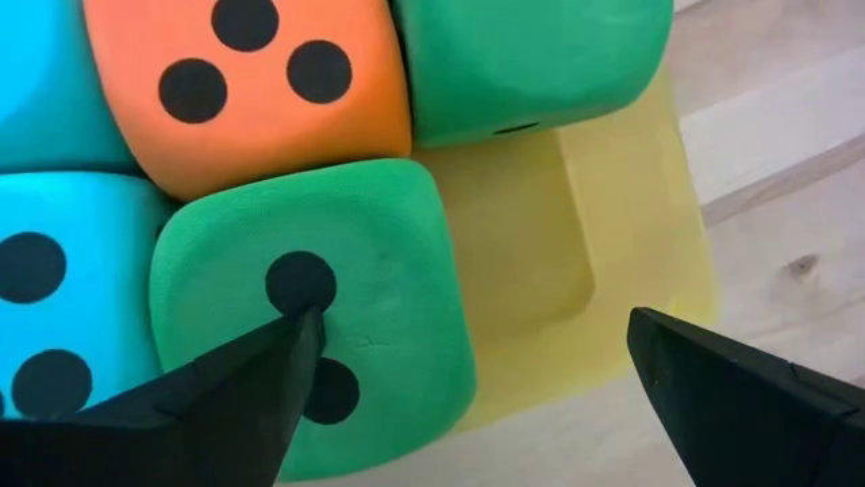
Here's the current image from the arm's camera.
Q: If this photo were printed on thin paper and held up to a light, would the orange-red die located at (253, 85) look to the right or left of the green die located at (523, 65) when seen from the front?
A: left
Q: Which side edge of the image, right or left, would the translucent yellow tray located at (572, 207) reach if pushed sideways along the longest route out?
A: left
